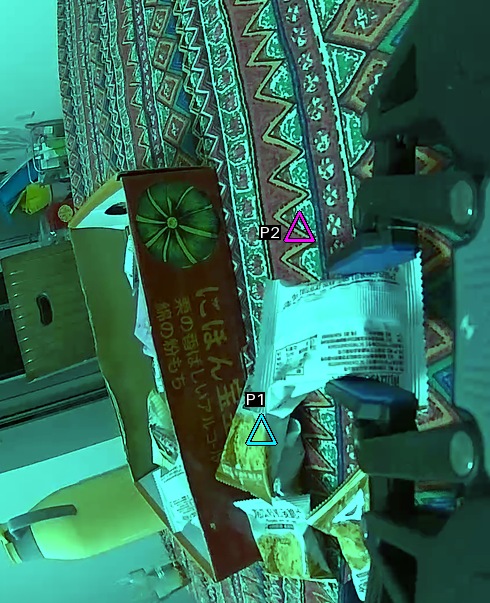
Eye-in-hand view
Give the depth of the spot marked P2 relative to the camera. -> 9.0in
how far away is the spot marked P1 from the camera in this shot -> 9.8in
